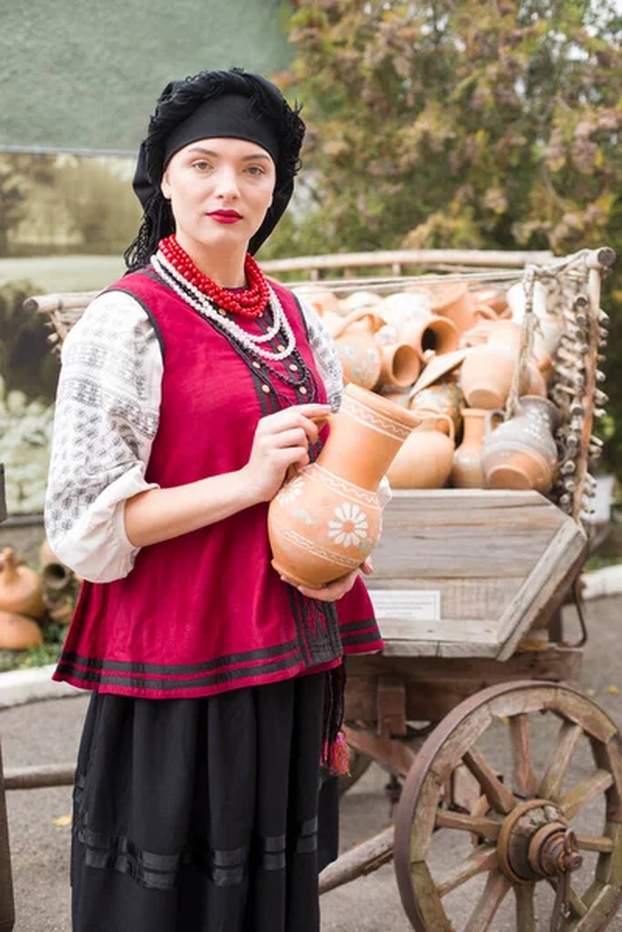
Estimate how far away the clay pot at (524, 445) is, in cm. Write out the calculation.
Opposite edges: (523, 396), (523, 490)
True size ≈ 23.8 cm
Apparent size = 490 - 396 = 94 px
Focal length ≈ 1040 px
Distance from the camera = focal length × true size / apparent size = 1040 × 23.8 / 94 = 263.3 cm
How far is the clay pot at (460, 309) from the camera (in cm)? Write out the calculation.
Opposite edges: (433, 299), (496, 318)
True size ≈ 23.2 cm
Apparent size = √((496 - 433)² + (318 - 299)²) = 66 px
Distance from the camera = focal length × true size / apparent size = 1040 × 23.2 / 66 = 365.6 cm
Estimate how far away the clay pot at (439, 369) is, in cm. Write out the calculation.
Opposite edges: (412, 387), (467, 355)
True size ≈ 18.9 cm
Apparent size = √((467 - 412)² + (387 - 355)²) = 64 px
Distance from the camera = focal length × true size / apparent size = 1040 × 18.9 / 64 = 307.1 cm
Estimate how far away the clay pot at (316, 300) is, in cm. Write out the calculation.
Opposite edges: (302, 285), (337, 314)
True size ≈ 15.7 cm
Apparent size = √((337 - 302)² + (314 - 285)²) = 45 px
Distance from the camera = focal length × true size / apparent size = 1040 × 15.7 / 45 = 362.8 cm
